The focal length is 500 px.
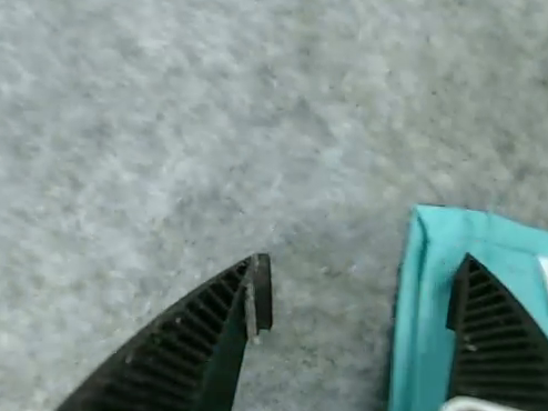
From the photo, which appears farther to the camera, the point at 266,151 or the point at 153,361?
the point at 266,151

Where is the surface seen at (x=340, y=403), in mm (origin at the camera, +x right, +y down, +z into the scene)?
(17, 50, 129)

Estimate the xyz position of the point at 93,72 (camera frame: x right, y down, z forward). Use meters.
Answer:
(-0.041, -0.030, 0.115)

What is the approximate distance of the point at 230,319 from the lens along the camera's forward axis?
10.7 centimetres

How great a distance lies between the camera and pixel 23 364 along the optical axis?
0.392 feet

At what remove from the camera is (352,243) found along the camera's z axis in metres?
0.126

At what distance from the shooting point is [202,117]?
119mm

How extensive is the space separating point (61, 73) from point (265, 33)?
0.047 meters

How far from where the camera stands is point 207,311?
0.350ft

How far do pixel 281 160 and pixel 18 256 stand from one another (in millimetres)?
64

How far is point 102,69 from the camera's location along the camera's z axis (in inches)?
4.55

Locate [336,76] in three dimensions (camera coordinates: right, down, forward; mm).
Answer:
(15, -31, 120)

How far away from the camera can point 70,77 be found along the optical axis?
115mm

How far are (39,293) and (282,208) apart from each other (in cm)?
6.0

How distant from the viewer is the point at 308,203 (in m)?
0.124

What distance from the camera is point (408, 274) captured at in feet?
0.416

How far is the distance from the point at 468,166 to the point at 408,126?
0.061 ft

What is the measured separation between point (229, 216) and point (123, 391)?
0.047 metres

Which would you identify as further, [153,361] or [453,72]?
[453,72]
